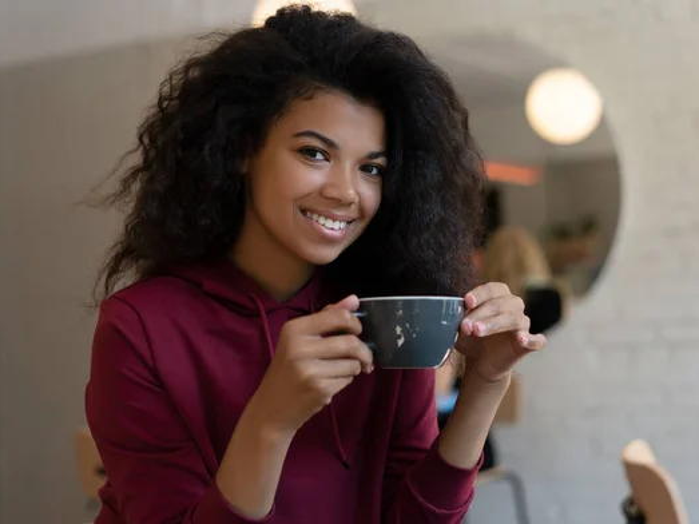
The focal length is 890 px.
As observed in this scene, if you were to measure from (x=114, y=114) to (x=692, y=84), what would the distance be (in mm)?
1648

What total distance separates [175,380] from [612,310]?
65.8 inches

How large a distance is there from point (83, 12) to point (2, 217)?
698 mm

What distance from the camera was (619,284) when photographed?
220cm

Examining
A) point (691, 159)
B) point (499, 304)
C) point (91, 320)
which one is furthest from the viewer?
point (91, 320)

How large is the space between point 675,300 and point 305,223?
1625 millimetres

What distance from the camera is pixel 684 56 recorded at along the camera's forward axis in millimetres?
2163

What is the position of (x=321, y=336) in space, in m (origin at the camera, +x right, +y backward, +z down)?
(-0.02, -0.64, 0.05)

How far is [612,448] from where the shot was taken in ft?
7.28

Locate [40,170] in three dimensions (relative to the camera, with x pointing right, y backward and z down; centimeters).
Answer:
(-97, -281, -29)

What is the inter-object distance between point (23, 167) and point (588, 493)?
195 cm

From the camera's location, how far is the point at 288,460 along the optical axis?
77 cm

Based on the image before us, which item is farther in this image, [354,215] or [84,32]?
[84,32]

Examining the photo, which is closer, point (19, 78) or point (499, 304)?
point (499, 304)

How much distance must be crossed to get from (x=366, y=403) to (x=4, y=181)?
235 cm

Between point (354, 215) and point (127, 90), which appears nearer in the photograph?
point (354, 215)

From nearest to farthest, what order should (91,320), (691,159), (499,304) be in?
1. (499,304)
2. (691,159)
3. (91,320)

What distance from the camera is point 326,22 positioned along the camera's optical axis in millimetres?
821

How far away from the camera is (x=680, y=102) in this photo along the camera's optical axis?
2.17 meters

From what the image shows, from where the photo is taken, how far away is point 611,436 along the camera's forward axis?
222 cm

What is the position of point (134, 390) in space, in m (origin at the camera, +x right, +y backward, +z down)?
(-0.17, -0.72, 0.10)

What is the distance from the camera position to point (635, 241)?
7.19 feet

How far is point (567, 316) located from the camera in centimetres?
224
